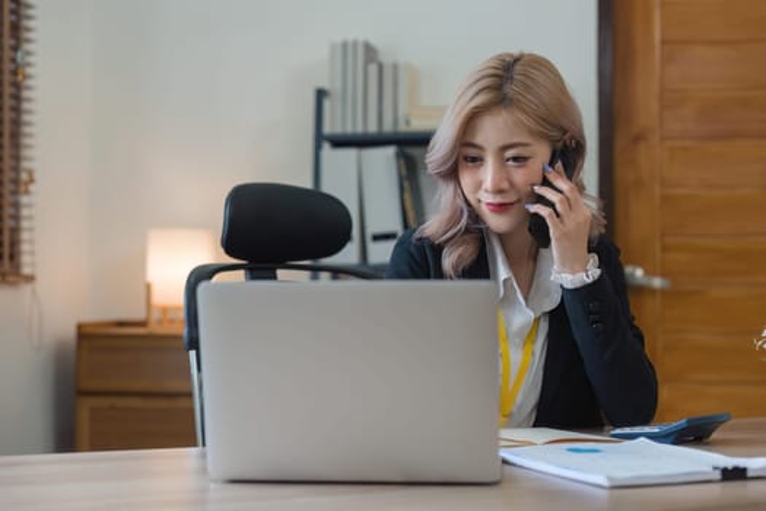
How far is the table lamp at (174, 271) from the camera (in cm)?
360.9
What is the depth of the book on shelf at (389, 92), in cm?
365.0
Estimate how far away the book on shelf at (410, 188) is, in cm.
352.5
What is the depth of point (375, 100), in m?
3.652
